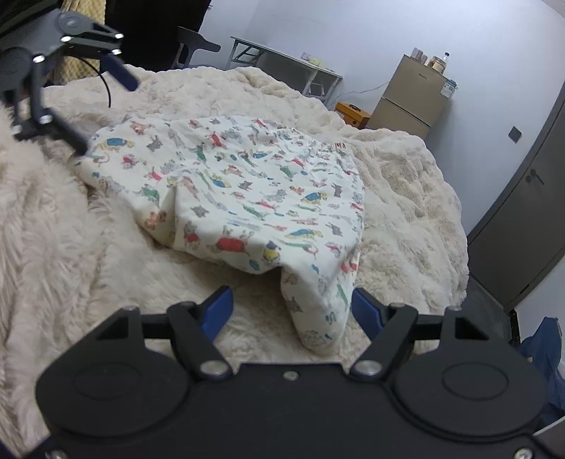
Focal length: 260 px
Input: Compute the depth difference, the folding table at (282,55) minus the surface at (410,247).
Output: 1.32 metres
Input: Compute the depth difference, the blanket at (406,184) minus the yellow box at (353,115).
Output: -1.03 metres
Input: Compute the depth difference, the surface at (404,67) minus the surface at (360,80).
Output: -0.54 metres
